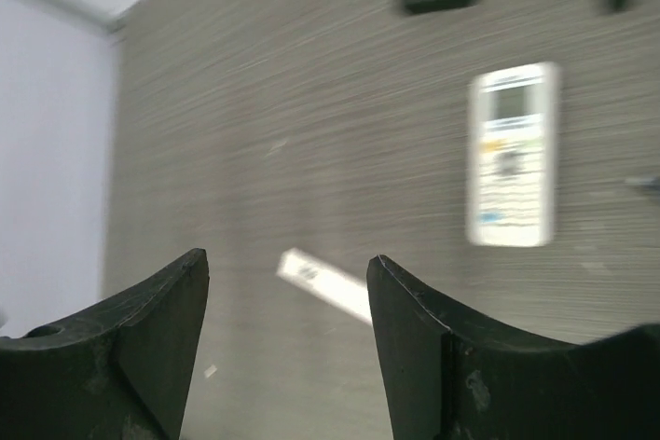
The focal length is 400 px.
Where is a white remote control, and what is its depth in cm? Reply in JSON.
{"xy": [514, 117], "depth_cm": 29.0}
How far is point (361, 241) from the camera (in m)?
0.389
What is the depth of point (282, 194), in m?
0.463
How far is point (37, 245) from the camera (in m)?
0.713
